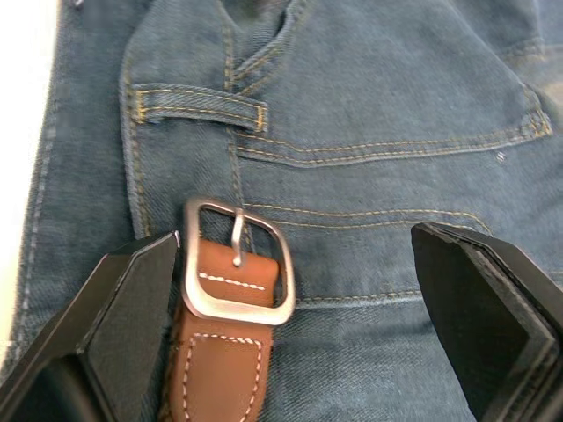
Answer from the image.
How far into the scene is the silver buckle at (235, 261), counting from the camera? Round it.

Approximately 11 cm.

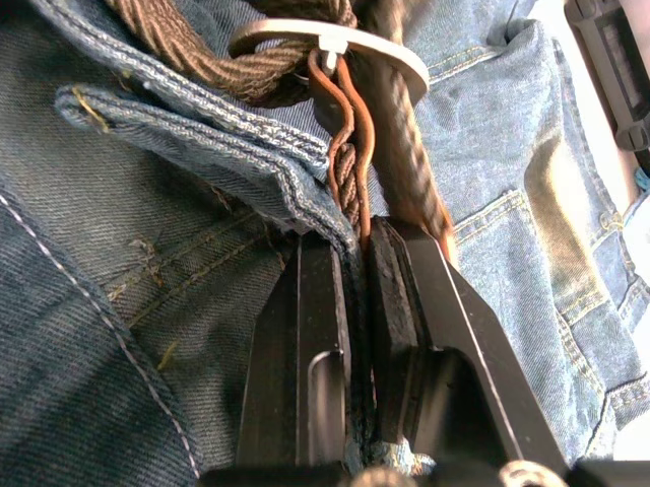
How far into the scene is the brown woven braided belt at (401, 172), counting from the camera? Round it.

Approximately 9 cm.

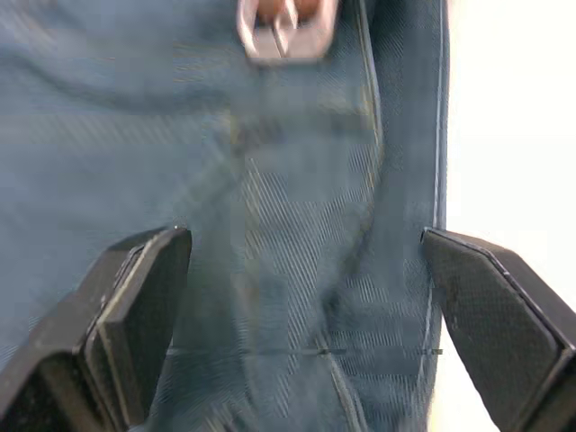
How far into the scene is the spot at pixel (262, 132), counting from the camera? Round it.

Approximately 13 cm.

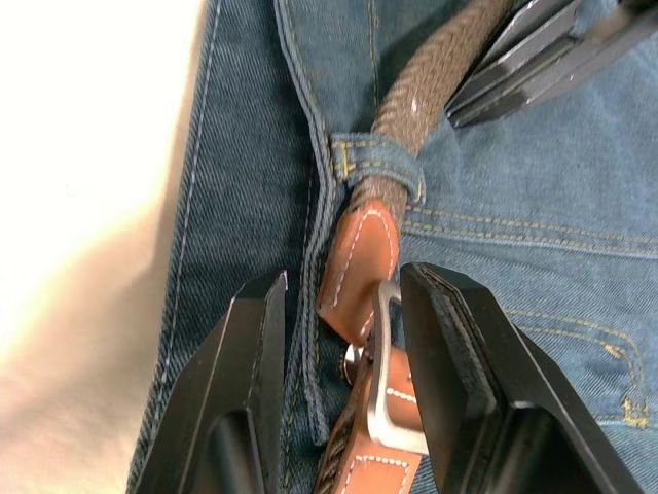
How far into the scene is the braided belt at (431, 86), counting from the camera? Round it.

Approximately 14 cm.

